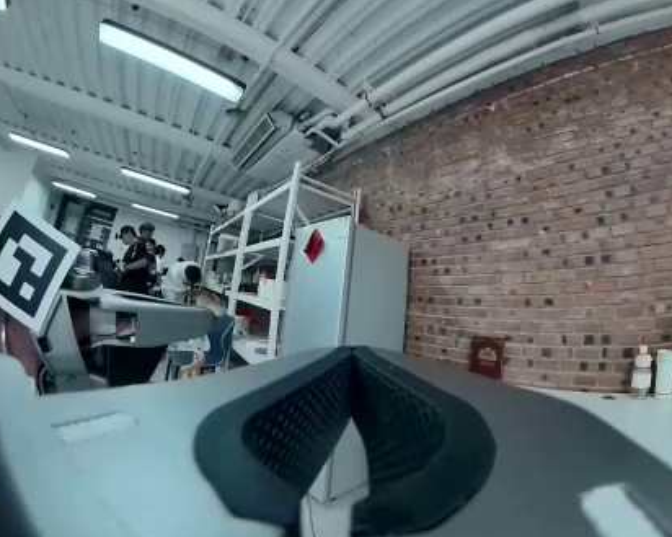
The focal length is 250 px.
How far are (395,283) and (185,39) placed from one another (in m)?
2.50

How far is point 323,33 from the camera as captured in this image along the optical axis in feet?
4.20

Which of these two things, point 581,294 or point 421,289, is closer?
point 581,294

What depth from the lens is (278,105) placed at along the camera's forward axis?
212.0 centimetres

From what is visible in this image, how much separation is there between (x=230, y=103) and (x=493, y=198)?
8.533 feet

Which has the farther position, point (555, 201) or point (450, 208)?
point (450, 208)

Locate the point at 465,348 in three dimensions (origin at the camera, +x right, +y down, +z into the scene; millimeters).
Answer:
(674, 443, 1206)

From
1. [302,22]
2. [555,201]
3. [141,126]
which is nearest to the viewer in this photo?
[555,201]

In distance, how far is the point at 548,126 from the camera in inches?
34.84

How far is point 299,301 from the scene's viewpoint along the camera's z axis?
4.614ft

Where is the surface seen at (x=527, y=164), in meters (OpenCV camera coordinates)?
(1.007, -0.516, 0.996)

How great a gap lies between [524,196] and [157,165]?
528.6cm

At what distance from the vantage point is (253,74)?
1695 millimetres

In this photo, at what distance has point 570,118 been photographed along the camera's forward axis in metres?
0.79

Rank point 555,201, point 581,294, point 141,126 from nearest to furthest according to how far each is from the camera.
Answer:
point 581,294, point 555,201, point 141,126

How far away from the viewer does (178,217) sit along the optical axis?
15.354ft

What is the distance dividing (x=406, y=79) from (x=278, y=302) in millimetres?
1614

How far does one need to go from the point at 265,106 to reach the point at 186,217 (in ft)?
11.68

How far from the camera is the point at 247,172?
3.02m

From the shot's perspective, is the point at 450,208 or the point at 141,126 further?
the point at 141,126

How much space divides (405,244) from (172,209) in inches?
201.10

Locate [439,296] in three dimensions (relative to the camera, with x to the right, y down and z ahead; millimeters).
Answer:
(596, 173, 1369)

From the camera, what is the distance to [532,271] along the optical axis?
975mm
